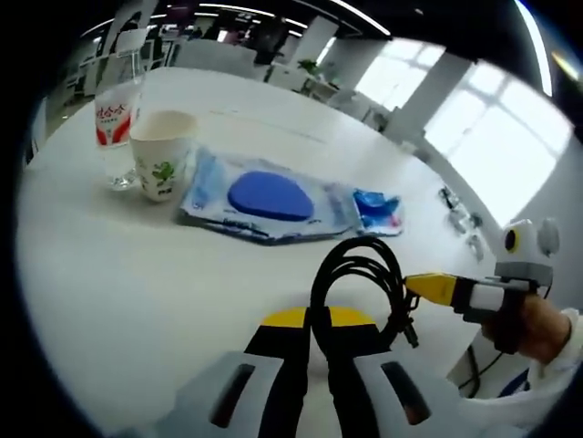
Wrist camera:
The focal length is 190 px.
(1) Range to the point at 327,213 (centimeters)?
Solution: Maybe 26.6 centimeters.
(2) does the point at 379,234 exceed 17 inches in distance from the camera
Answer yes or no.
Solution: No.
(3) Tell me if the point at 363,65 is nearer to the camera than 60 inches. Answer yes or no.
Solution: No.
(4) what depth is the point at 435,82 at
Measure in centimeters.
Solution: Depth: 185.7 centimeters.
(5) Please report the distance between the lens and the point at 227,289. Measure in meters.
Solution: Close to 0.151 meters.
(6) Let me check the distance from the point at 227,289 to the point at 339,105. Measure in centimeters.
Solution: Just about 311.7 centimeters.
